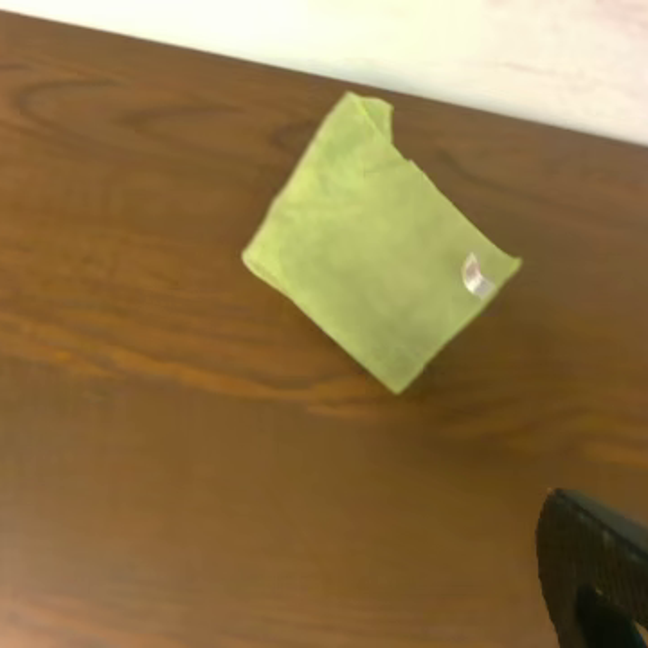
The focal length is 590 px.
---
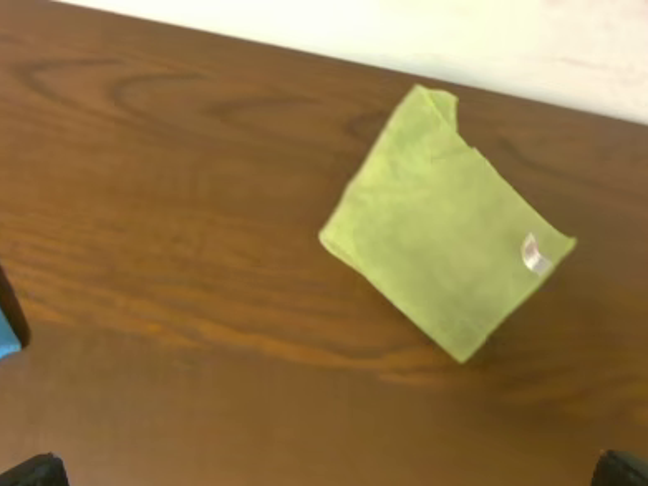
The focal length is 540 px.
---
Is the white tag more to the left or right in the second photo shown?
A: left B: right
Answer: B
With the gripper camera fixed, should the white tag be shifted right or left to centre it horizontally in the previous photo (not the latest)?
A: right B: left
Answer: B
